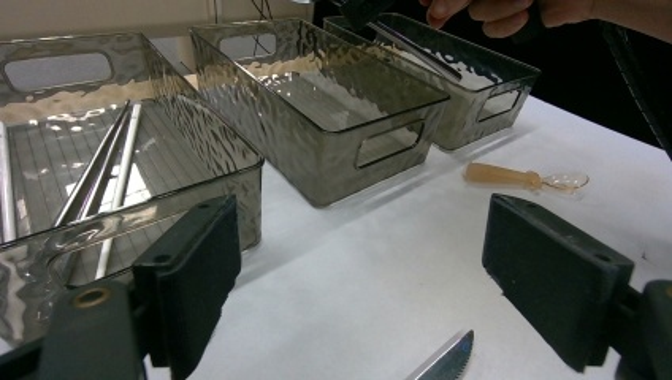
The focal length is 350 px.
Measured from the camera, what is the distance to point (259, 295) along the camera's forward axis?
0.741ft

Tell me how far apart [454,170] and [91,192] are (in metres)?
0.34

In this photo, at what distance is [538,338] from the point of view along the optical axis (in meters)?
0.23

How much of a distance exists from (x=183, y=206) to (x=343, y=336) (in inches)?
4.82

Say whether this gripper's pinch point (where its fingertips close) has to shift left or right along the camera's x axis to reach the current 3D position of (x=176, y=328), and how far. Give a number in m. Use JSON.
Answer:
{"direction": "left", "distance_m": 0.041}

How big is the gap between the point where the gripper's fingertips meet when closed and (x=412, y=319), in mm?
143

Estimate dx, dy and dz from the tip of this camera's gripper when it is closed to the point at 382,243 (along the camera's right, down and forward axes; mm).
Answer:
(28, 35, 162)

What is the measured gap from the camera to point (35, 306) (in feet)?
0.56

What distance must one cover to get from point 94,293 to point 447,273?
0.24 m

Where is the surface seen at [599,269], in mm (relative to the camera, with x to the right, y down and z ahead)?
(49, 15, 63)

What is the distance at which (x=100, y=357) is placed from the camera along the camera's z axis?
0.160 feet

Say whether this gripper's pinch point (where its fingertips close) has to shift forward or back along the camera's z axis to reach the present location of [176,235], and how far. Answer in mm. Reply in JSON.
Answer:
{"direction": "back", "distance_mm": 37}

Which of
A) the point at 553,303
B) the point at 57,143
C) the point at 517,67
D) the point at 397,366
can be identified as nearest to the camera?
the point at 553,303

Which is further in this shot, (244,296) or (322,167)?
(322,167)

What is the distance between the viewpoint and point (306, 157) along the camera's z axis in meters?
0.28

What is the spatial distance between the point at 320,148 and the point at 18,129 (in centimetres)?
30.0

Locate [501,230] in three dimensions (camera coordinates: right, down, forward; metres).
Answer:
(0.043, 0.010, 0.090)

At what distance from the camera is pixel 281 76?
0.49 m

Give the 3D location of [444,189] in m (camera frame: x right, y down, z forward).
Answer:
(0.108, -0.001, 0.341)

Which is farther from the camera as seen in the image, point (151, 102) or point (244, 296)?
point (151, 102)

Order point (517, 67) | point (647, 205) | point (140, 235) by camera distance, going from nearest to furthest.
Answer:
point (140, 235) < point (647, 205) < point (517, 67)

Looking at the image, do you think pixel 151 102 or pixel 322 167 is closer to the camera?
pixel 322 167

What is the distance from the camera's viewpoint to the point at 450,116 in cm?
37.4

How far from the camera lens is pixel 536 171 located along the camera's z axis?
38.7cm

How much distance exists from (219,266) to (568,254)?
0.257 feet

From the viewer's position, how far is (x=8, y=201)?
0.25 meters

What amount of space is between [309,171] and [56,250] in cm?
16.9
